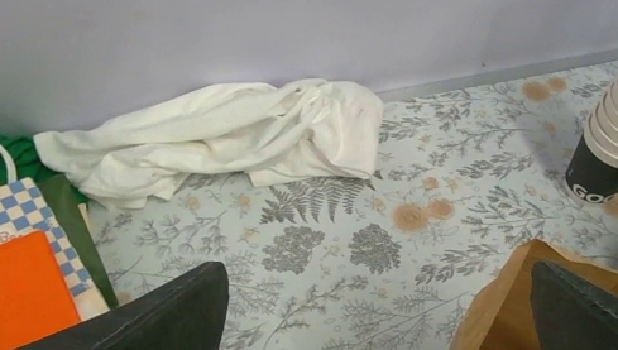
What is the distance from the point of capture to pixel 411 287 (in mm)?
576

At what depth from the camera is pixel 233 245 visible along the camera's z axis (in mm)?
612

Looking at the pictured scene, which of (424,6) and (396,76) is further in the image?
(396,76)

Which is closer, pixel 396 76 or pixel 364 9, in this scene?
pixel 364 9

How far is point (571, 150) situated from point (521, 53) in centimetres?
17.6

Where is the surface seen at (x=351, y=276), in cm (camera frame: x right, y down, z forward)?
(4.8, 11.0, 58.7)

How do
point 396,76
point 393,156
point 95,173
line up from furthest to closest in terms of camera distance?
point 396,76 → point 393,156 → point 95,173

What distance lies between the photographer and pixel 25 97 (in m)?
0.626

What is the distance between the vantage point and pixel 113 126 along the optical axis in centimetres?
64.6

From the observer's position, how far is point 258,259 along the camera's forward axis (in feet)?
1.973

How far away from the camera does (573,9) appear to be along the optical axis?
2.379ft

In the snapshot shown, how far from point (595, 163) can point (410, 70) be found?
0.280 meters

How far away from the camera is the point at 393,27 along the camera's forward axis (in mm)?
672

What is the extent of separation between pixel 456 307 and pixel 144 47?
17.03 inches

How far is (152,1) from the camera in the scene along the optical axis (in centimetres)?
57.1

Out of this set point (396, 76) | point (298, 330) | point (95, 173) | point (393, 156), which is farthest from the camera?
point (396, 76)

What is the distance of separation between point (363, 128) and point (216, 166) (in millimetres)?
176

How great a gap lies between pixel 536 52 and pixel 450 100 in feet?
0.549

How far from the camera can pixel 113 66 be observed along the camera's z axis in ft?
2.037

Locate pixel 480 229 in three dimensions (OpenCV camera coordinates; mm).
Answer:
(203, 64, 617)

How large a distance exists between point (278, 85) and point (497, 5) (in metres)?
0.300

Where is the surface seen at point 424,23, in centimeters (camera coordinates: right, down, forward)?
(14.6, -19.1, 67.8)

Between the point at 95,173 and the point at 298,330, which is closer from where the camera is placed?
the point at 298,330
